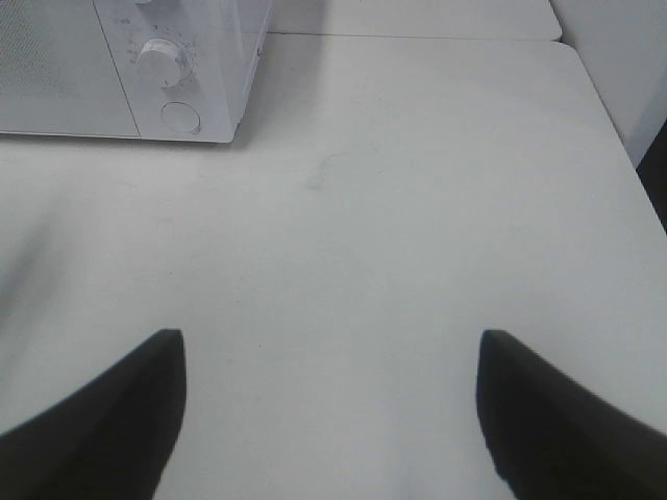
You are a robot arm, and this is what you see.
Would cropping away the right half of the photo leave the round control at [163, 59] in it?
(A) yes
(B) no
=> A
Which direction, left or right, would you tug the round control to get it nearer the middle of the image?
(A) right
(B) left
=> A
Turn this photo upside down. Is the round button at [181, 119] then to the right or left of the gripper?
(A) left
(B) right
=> B
